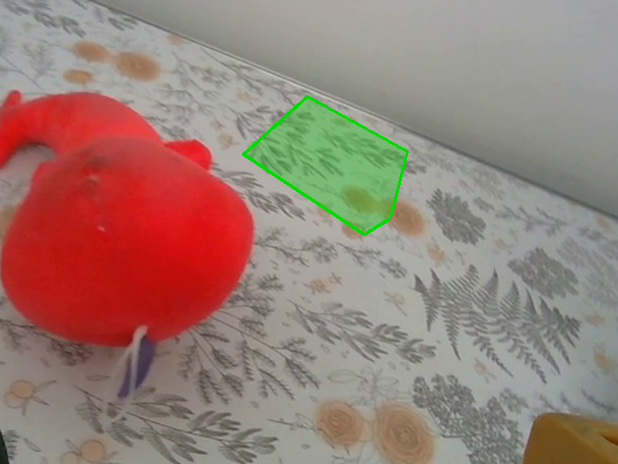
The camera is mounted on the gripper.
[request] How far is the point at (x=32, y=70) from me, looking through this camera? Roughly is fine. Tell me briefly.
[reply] 0.40 m or so.
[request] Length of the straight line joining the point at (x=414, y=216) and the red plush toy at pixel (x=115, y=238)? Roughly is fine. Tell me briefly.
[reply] ~0.30 m
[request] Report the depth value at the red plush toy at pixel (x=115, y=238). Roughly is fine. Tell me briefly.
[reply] It's 0.23 m away.
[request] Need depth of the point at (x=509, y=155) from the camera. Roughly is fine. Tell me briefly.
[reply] About 0.63 m from the camera.
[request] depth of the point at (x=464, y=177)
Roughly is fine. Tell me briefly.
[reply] 0.54 m, roughly.
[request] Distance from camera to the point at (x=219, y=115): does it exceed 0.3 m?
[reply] yep
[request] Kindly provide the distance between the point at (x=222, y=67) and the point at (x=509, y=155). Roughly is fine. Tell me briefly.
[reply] 0.34 m or so.
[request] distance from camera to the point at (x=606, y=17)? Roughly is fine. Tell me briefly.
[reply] I'd estimate 0.52 m.
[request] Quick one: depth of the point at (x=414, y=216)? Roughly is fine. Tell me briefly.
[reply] The camera is 0.47 m from the point at (x=414, y=216).
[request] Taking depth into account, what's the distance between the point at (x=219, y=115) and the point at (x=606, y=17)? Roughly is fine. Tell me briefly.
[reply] Roughly 0.36 m in a straight line.
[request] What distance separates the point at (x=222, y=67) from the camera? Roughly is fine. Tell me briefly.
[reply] Depth: 0.51 m.
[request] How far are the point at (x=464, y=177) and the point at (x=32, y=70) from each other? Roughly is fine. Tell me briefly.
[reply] The distance is about 0.40 m.
